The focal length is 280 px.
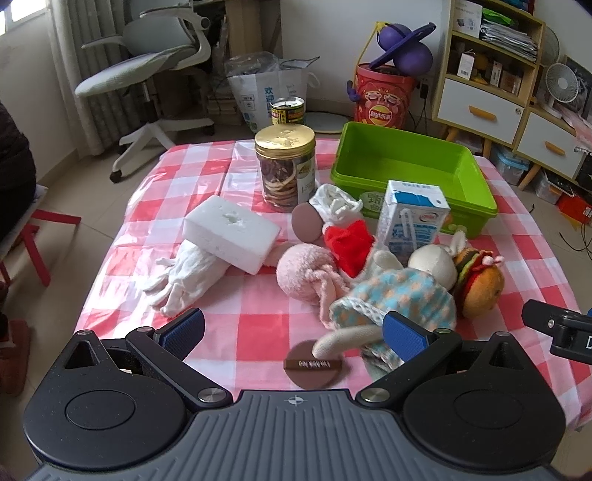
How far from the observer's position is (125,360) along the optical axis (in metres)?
0.084

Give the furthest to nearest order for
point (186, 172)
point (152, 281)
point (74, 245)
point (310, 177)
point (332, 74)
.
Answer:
point (332, 74), point (74, 245), point (186, 172), point (310, 177), point (152, 281)

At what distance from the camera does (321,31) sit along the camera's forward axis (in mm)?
1044

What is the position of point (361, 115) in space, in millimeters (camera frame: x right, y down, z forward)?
(301, -607, 1125)

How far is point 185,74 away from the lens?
1.428 meters

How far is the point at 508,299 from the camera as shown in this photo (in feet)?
0.958

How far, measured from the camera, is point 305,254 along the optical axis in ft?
0.831

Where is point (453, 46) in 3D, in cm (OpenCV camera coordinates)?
(63.6, -82.1, 74.8)

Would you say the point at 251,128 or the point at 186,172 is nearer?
the point at 186,172

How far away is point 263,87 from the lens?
101.7 cm

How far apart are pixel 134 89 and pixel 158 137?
13.16 inches

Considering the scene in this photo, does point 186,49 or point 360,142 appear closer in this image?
point 360,142

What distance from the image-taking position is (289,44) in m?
1.156

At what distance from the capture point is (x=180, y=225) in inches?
15.77

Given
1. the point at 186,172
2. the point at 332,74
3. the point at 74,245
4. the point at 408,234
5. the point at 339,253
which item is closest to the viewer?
the point at 339,253

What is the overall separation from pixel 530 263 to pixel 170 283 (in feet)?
1.754

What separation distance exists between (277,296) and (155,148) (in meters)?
1.277

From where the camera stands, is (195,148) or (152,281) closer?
(152,281)

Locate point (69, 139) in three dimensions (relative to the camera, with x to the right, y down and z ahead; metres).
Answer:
(-1.332, -0.652, 1.125)

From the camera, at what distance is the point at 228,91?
45.37 inches

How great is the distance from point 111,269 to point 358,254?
0.348 metres

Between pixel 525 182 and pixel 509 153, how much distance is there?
0.176 m

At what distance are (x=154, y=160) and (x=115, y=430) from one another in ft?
4.439
